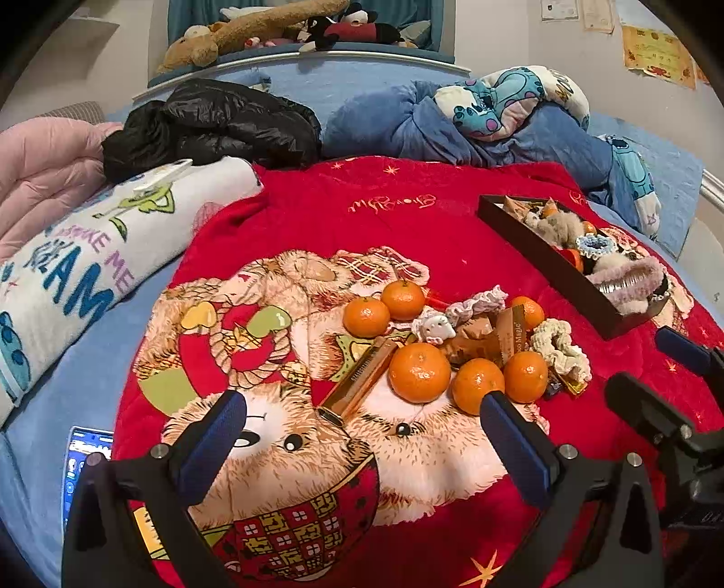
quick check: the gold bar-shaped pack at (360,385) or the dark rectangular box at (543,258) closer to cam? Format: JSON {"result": "gold bar-shaped pack"}
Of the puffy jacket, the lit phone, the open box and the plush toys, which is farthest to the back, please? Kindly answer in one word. Toys
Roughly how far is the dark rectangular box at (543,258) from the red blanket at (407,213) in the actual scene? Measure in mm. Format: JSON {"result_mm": 223}
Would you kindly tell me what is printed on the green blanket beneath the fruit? The blanket beneath the fruit is actually red, and it is printed with cartoon bears.
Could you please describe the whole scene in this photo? A bed is covered with a blanket printed with cartoon bears, and a cluster of orange citrus fruits, brown bar-shaped packs and scrunchies lies in the middle. An open box of small items sits to the right, with puffy clothing and bedding around the edges and plush toys at the back. Dark gripper jaws reach in at the bottom and right of the view.
